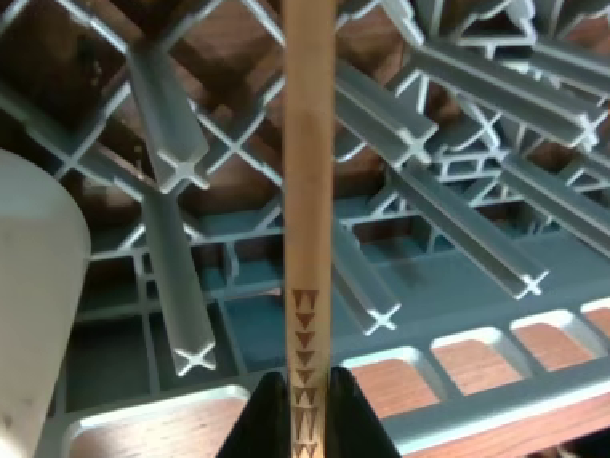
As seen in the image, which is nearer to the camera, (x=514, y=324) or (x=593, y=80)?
(x=593, y=80)

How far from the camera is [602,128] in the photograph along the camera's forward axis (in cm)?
25.4

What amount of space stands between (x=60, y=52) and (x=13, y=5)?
0.084 ft

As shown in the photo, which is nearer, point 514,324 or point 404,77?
point 404,77

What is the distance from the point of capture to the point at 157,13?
0.548 feet

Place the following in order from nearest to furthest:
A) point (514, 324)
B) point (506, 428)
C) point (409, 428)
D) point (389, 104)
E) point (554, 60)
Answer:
point (389, 104) < point (409, 428) < point (554, 60) < point (514, 324) < point (506, 428)

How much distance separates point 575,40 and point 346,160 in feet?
0.372

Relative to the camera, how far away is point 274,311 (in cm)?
22.7

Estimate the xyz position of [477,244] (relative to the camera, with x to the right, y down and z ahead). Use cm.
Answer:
(6.0, 0.5, 18.3)

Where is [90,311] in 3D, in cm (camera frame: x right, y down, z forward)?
(-8.5, 3.2, 20.3)

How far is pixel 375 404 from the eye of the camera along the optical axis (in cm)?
33.4

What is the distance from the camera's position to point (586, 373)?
0.207 meters

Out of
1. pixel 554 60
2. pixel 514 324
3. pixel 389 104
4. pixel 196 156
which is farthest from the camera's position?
pixel 514 324

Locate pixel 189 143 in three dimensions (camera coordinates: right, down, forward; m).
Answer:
(-0.023, -0.017, 0.104)

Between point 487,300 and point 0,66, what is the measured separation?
0.210m

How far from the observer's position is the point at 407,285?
0.781 ft

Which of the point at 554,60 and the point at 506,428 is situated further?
the point at 506,428

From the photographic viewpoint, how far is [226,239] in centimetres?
20.9

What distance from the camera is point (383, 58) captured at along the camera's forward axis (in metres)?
0.205

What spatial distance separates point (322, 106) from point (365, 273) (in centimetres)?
9.7

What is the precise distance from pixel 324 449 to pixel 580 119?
0.111m

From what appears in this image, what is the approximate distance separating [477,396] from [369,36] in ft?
0.464

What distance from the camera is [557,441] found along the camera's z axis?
473 millimetres
